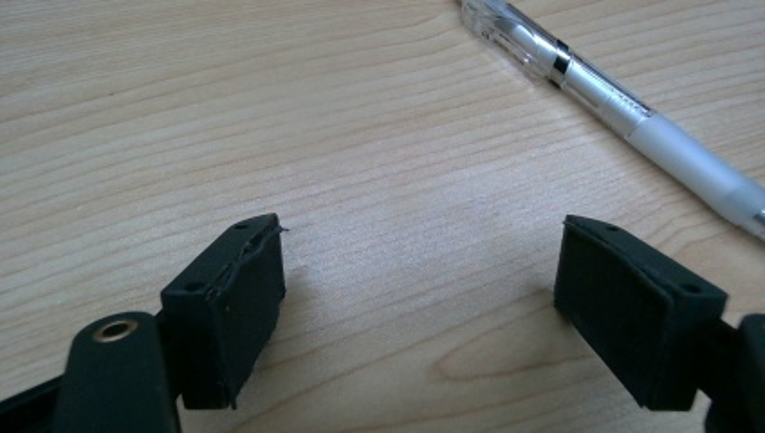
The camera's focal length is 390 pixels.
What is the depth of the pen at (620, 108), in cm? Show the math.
Physical size ≈ 1.1 cm
Edge pixels: (608, 126), (630, 96)
Size in the image = √((630 − 608)² + (126 − 96)²) = 37 px
Depth = focal length × physical size / size in the image = 390 × 1.1 / 37 = 11.6 cm
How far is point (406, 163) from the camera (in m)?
0.126
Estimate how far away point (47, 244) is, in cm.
11.2
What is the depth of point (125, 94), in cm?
14.0
